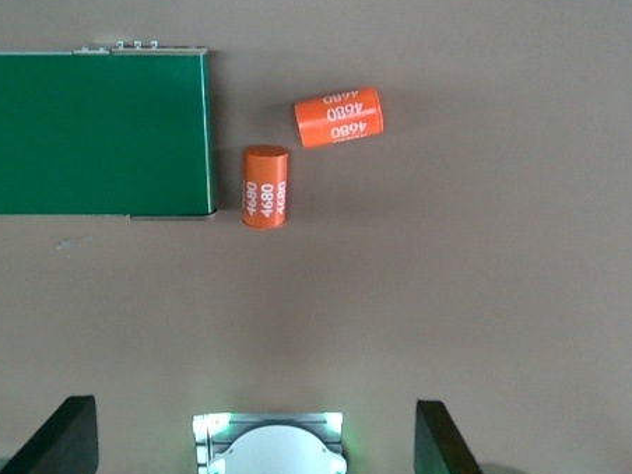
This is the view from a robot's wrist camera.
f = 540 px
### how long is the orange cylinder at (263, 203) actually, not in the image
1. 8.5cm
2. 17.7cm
1

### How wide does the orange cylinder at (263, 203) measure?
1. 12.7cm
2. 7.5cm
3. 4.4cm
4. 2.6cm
3

